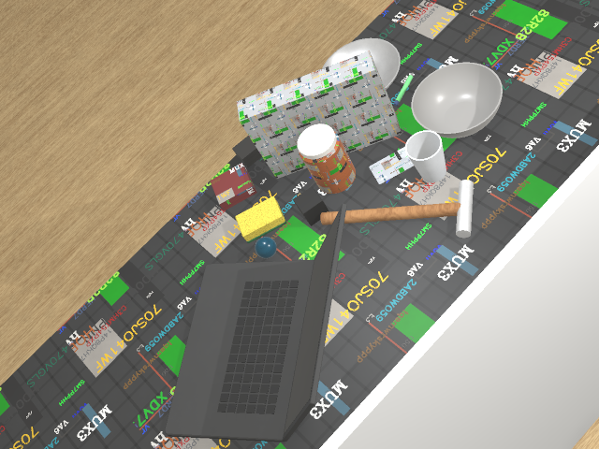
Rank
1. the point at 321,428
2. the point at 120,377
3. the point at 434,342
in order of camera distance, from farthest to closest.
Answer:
the point at 120,377
the point at 321,428
the point at 434,342

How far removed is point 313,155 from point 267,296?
0.281 m

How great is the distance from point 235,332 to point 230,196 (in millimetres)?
311

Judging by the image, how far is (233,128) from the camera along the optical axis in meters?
2.814

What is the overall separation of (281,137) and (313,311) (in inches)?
15.50

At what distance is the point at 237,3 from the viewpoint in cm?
316.6

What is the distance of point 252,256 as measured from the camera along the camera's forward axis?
1.688 meters

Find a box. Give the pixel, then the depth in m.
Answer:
(319, 101), 1.614 m

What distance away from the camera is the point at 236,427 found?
148.2cm

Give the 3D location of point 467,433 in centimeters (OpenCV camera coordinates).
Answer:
(28.6, 35.6, 144.4)

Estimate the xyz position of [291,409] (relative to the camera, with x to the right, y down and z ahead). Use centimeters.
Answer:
(-1.3, 30.9, 141.8)

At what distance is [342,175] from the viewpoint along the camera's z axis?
5.433 feet

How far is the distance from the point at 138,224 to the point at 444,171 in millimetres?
1376

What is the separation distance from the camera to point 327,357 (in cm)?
150.6

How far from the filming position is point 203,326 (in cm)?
162.3

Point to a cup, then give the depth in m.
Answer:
[424,150], 1.624 m

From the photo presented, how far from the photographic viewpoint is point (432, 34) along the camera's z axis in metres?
1.840

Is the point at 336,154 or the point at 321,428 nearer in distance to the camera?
the point at 321,428

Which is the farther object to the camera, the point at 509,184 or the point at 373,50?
the point at 373,50
